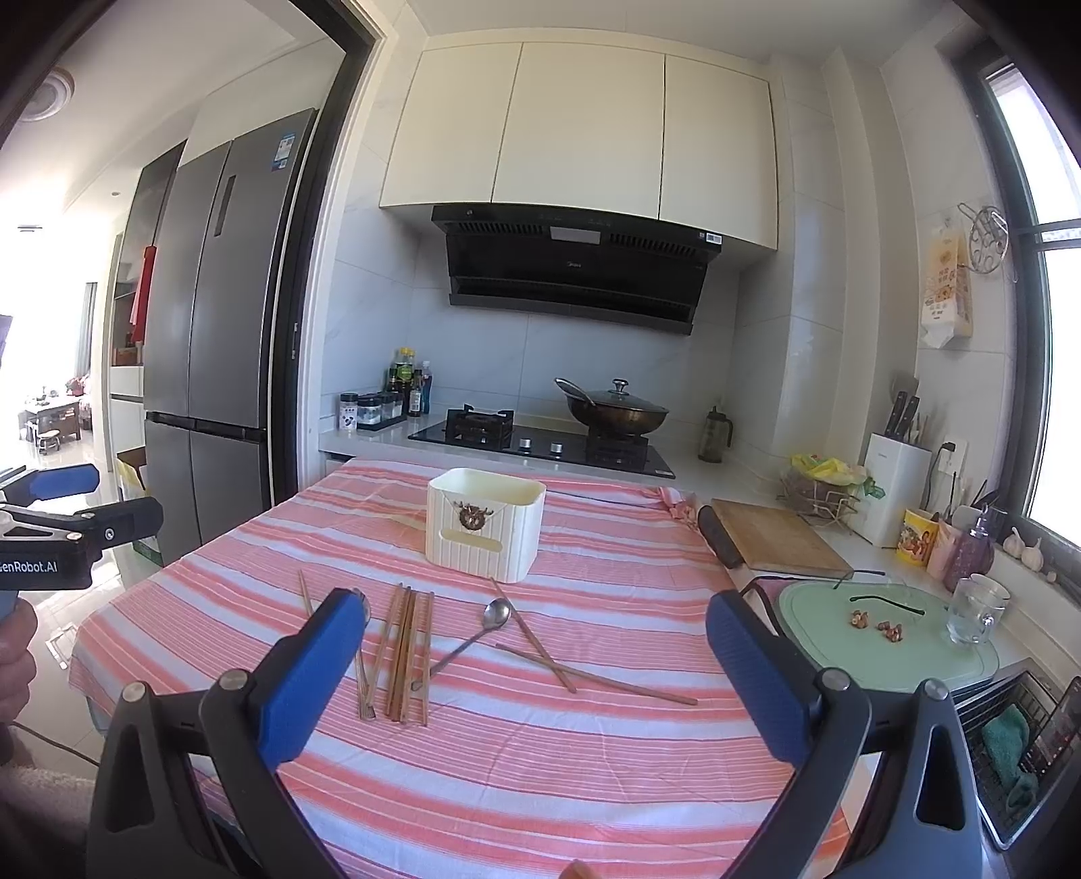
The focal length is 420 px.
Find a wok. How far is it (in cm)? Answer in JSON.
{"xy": [609, 410], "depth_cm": 112.5}
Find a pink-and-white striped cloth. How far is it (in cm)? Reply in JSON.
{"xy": [523, 776], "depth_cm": 27.2}
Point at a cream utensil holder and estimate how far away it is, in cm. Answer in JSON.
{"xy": [482, 517], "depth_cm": 56.7}
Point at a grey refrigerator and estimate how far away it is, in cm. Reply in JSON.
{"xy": [208, 346], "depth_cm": 99.8}
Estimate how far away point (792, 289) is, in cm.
89.1
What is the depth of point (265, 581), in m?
0.47
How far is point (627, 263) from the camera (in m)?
1.21
